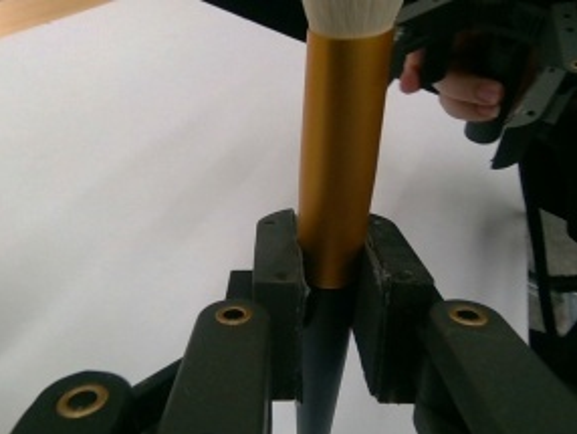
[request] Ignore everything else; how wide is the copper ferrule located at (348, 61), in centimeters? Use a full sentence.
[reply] The true width of the copper ferrule located at (348, 61) is 1.5 centimeters.
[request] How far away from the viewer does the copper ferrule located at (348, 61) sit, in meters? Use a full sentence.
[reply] Seen from the camera, the copper ferrule located at (348, 61) lies at a depth of 0.074 meters.
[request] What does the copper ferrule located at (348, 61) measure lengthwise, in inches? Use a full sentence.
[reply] Physically, the copper ferrule located at (348, 61) is about 1.9 inches in length.
